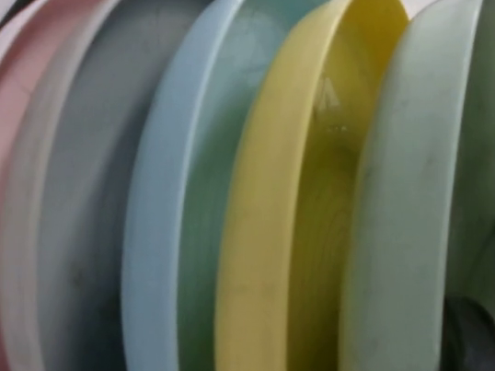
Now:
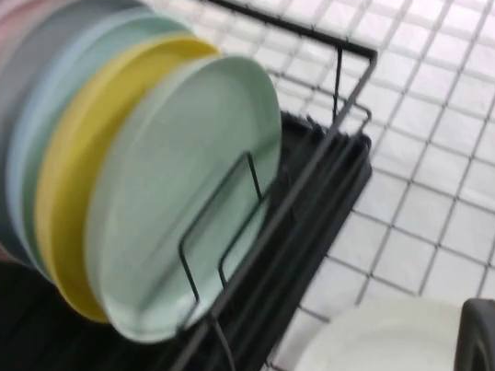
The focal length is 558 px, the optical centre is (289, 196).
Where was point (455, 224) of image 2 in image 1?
out of view
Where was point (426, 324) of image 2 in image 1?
out of view
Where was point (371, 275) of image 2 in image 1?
out of view
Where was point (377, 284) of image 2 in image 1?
out of view
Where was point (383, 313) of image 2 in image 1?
out of view
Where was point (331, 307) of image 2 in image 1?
out of view
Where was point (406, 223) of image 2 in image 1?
out of view
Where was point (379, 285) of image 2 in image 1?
out of view
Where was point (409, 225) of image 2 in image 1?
out of view
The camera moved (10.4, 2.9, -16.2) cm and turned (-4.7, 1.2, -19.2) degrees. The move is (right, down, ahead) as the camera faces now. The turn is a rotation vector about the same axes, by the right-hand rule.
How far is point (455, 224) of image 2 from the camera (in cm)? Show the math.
In image 1: out of view, so can't triangulate
Depth by eye ≈ 48.3 cm
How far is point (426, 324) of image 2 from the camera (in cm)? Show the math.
In image 1: out of view, so can't triangulate
Depth by eye ≈ 41.8 cm
